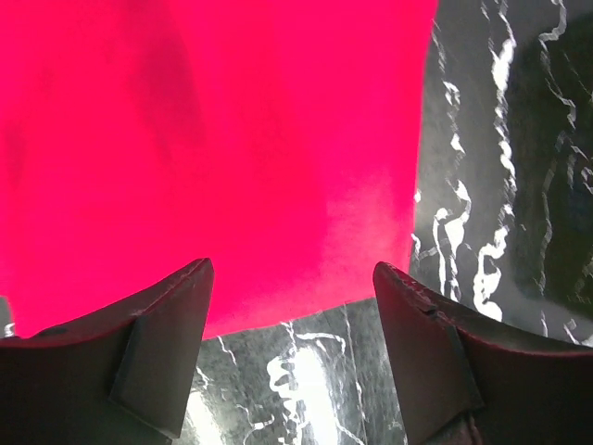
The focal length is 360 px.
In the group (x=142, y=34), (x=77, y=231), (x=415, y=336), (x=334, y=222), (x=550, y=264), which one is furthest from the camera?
(x=550, y=264)

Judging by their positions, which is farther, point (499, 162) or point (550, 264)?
point (550, 264)

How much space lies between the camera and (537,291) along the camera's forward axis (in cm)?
29.8

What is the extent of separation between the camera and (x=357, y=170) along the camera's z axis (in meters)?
0.208

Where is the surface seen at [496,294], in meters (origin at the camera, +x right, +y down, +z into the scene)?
(0.158, 0.055, 0.286)

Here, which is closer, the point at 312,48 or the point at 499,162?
the point at 312,48

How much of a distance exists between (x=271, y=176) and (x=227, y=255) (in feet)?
0.168

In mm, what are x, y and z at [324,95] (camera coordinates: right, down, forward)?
(14, -67, 186)

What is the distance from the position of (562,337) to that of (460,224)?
0.181 meters

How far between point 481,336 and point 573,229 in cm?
27.7

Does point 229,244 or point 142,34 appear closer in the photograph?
point 142,34

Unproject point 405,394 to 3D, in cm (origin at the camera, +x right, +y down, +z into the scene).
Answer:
(3.4, 5.4, 11.4)

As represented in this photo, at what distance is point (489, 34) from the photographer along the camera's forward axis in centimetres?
21.4

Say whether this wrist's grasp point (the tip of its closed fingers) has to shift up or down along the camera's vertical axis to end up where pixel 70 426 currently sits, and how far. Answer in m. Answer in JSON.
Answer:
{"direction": "down", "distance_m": 0.016}

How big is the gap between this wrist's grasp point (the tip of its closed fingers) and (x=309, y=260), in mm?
71

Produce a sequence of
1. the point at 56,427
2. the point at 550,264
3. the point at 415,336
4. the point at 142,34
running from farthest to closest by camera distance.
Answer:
the point at 550,264 → the point at 142,34 → the point at 415,336 → the point at 56,427

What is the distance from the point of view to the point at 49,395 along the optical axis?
5.6 centimetres

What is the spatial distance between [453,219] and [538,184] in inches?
2.88

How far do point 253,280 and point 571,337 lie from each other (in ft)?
1.024

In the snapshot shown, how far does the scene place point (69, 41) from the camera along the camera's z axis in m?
0.156

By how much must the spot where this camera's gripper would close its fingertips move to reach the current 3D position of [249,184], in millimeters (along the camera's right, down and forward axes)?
(-24, -41, 44)

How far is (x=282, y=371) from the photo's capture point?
0.254 m

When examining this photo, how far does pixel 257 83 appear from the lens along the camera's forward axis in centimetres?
17.3

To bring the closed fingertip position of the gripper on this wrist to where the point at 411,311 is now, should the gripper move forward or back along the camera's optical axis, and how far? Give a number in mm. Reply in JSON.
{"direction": "back", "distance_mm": 41}

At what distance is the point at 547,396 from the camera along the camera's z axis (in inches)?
2.05

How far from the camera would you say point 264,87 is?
17.4cm

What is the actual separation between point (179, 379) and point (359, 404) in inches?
8.50
